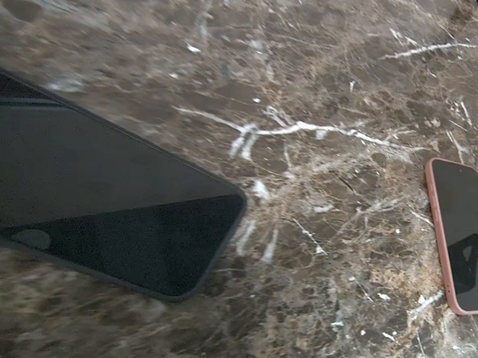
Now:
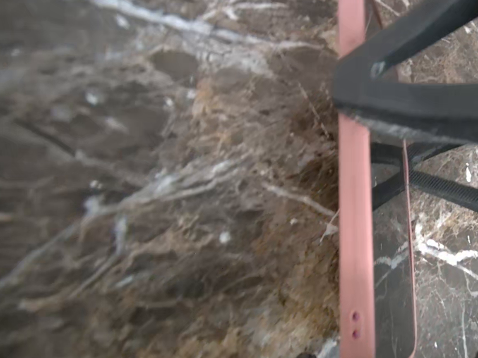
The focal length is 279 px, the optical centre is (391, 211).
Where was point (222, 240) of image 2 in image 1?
[397, 232]
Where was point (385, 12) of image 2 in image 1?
[460, 130]
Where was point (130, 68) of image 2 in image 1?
[366, 159]
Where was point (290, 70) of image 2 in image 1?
[418, 160]
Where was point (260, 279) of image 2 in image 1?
[411, 252]
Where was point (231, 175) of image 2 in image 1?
[398, 205]
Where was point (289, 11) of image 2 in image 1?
[416, 133]
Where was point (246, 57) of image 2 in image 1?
[401, 154]
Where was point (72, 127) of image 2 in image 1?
[351, 181]
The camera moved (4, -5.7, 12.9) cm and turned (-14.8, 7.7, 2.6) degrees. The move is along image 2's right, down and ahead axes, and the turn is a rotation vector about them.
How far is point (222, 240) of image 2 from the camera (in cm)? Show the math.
Same point in image 1: (397, 232)
Lens distortion: small
With the camera's turn undone = (397, 232) rotated by (14.8, -7.7, -2.6) degrees = (358, 160)
Disparity in x = 358 - 222 = 136 px
Pixels from centre = 358 - 391 = -33 px
Depth = (focal length * move right - pixels from centre * move ahead) / disparity = (279 * 4 - (-33) * 12.9) / 136 = (1116 - (-425.7)) / 136 = 1541.7 / 136 = 11.3 cm
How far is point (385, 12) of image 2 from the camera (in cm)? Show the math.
Same point in image 1: (460, 130)
Lens distortion: small, but non-square pixels can throw off triangulation
Estimated depth ~ 20.3 cm
